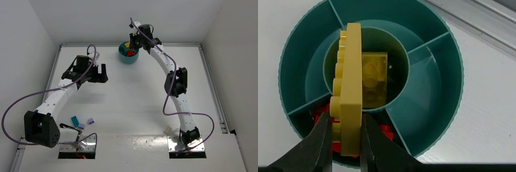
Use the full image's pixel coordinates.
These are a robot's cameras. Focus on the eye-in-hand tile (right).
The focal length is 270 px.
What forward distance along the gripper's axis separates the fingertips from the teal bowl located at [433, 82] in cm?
9.6 cm along the approach axis.
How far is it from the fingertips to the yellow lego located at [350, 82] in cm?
It measures 2.7 cm.
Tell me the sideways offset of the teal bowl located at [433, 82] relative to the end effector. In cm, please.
I'd say 8.7 cm right.
